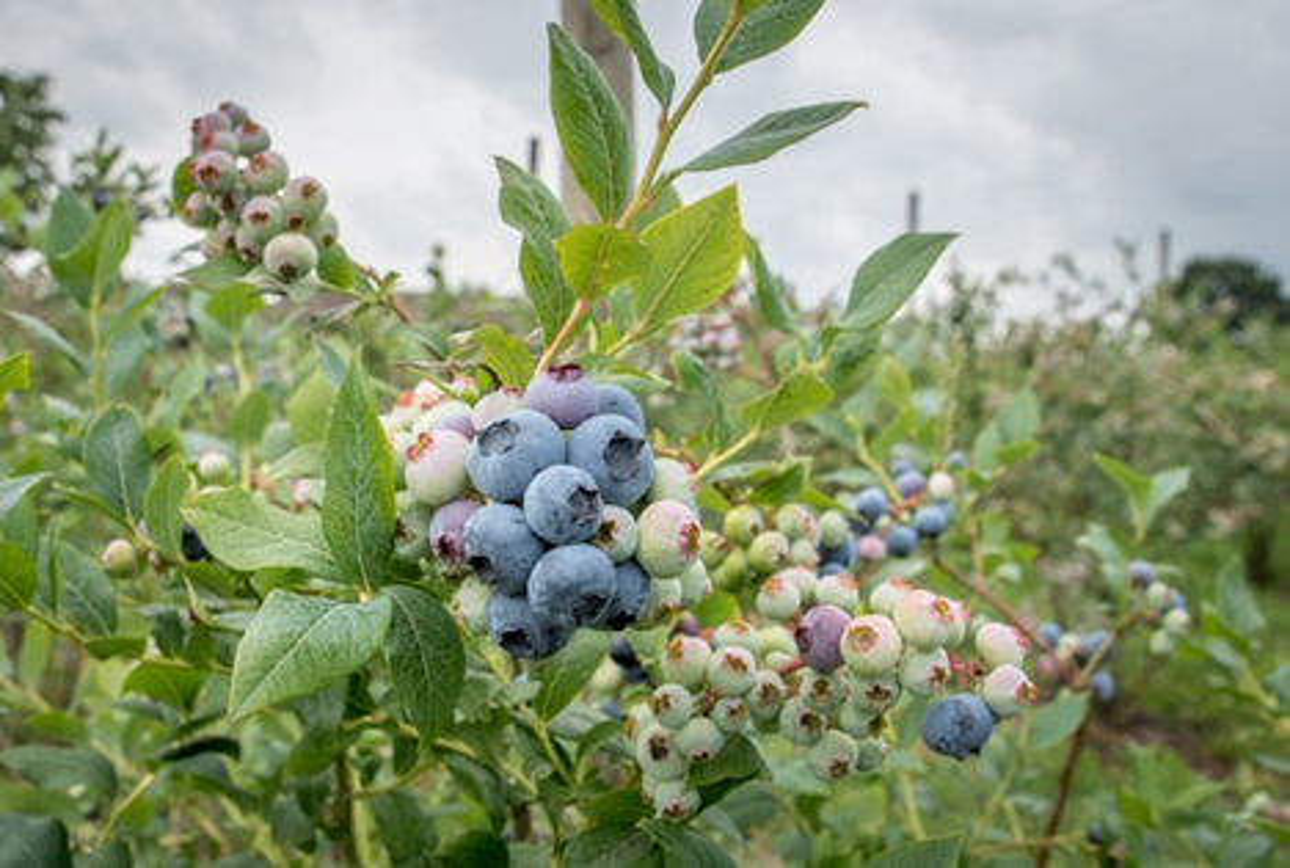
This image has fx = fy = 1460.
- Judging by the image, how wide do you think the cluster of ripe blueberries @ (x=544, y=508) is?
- 5.9 cm
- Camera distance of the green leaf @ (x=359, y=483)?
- 23.5 cm
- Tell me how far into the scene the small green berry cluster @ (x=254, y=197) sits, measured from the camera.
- 33.2 cm
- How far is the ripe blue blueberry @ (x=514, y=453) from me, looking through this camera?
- 22.8 cm
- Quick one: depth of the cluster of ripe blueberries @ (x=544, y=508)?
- 22.3 cm
